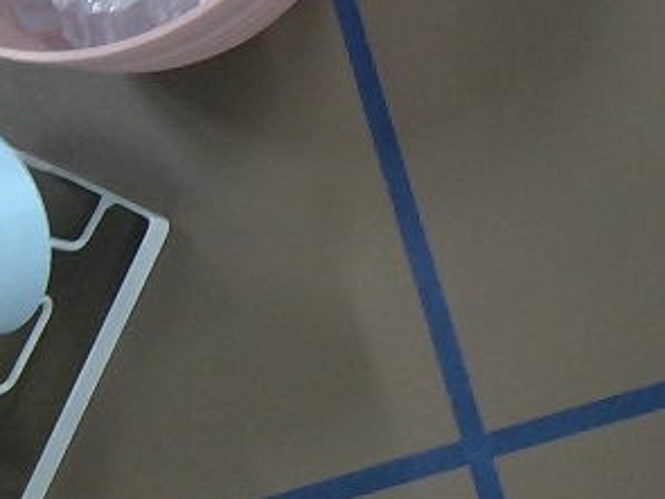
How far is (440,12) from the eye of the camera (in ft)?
1.395

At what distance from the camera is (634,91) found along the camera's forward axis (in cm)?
39.5

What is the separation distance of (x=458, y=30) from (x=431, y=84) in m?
0.025

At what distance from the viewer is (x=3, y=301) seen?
35.8 cm

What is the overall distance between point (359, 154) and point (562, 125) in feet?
0.272

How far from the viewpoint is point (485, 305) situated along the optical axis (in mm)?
402

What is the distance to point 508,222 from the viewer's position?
15.91 inches

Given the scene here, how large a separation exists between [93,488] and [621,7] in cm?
28.6

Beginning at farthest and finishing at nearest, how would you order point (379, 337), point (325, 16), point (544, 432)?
point (325, 16), point (379, 337), point (544, 432)

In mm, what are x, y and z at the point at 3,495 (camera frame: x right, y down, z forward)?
(-133, 100, 454)

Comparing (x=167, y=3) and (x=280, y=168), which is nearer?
(x=167, y=3)

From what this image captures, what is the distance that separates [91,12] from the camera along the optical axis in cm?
40.5

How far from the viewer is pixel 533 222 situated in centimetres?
40.1

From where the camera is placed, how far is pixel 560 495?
1.258 ft

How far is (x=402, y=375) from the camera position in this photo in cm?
40.9

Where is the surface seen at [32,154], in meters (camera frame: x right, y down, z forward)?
(-0.127, -0.041, 0.474)

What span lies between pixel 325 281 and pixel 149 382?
0.275 ft

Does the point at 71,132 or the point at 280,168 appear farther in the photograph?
the point at 71,132

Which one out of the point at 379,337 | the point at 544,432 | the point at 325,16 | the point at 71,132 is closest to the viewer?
the point at 544,432

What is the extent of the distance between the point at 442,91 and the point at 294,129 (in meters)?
0.064

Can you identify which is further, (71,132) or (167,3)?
(71,132)

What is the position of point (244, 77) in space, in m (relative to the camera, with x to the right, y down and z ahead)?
(-0.036, -0.072, 0.449)

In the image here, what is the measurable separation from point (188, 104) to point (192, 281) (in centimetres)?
7.5
